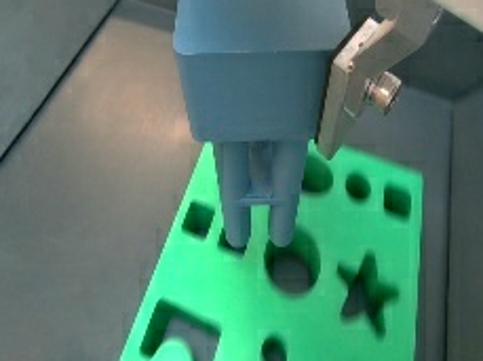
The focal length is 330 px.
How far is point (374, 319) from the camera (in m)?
0.32
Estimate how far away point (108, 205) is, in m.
0.39
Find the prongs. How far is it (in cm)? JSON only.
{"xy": [258, 191], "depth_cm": 19.9}
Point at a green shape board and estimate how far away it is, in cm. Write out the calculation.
Pixel: (207, 307)
Opposite edges: (153, 277), (417, 284)
Apparent span = sqrt((417 - 153)^2 + (284 - 277)^2) = 264 px
Real span ≈ 24.0 cm
Distance from the camera = focal length * real span / apparent span = 330 * 24.0 / 264 = 30.0 cm
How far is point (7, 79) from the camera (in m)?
0.44
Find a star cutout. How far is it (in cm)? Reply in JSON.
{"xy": [370, 292], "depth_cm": 32.1}
